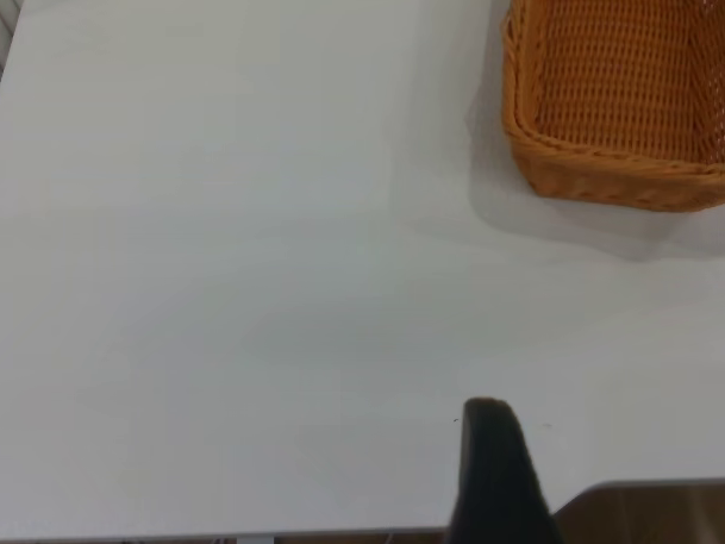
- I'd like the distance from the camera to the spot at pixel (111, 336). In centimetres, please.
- 51.3 centimetres
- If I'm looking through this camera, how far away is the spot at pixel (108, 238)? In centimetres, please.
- 54.9 centimetres
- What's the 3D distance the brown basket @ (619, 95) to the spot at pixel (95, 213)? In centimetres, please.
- 42.3 centimetres
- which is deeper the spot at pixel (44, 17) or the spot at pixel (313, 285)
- The spot at pixel (44, 17)
